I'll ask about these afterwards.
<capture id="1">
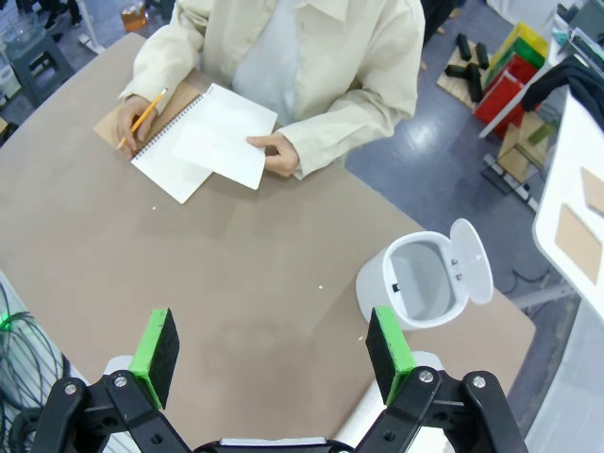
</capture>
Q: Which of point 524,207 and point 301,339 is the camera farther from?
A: point 524,207
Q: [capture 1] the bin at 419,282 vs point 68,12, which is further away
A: point 68,12
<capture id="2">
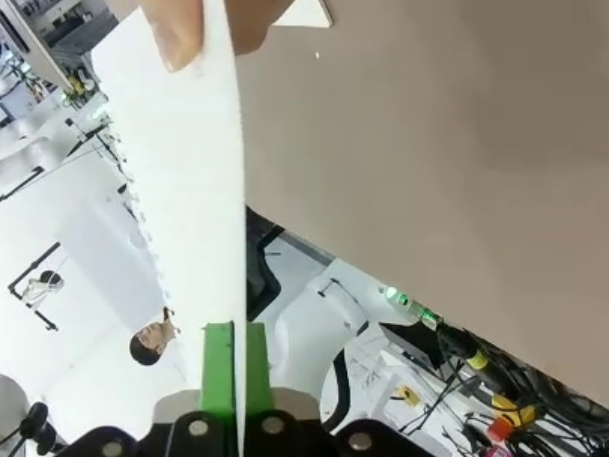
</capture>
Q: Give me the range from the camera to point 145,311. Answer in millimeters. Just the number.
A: 2477
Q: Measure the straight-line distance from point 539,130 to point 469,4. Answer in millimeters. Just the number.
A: 73
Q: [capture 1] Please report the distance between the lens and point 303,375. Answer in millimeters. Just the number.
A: 516
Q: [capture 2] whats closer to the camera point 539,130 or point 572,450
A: point 539,130
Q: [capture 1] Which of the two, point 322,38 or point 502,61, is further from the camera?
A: point 502,61
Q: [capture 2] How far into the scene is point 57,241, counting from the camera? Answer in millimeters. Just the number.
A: 2490
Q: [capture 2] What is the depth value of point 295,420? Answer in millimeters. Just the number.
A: 109
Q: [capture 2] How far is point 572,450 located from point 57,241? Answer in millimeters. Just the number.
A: 2394
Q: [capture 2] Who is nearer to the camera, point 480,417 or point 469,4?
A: point 469,4
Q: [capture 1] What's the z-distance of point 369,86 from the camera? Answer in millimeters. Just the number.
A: 590
